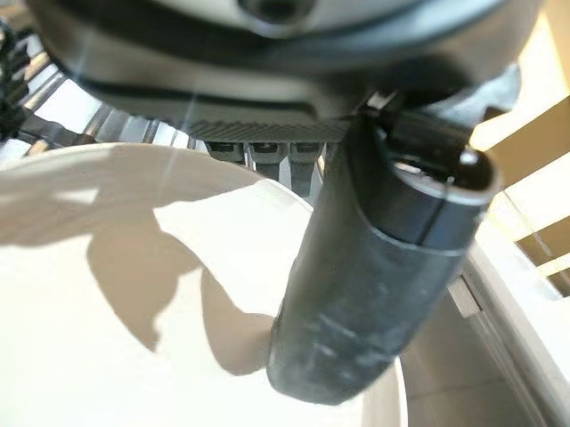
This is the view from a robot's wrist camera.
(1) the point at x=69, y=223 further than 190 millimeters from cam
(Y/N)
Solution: N
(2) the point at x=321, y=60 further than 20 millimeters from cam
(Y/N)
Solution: Y
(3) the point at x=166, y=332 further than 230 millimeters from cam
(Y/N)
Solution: N
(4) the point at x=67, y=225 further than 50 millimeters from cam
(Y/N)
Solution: Y
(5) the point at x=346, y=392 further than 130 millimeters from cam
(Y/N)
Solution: N
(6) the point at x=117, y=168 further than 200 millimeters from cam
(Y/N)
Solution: N
